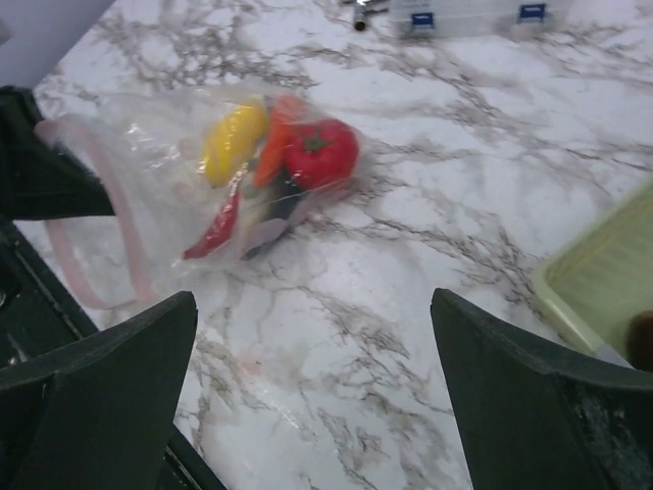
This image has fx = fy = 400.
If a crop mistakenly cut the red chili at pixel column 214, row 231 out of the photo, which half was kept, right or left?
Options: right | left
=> right
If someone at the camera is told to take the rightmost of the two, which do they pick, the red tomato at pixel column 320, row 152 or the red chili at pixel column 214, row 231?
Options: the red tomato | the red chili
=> the red tomato
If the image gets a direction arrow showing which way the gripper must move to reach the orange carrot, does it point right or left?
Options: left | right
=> left
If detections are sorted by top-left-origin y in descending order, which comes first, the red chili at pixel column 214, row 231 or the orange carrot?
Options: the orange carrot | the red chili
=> the red chili
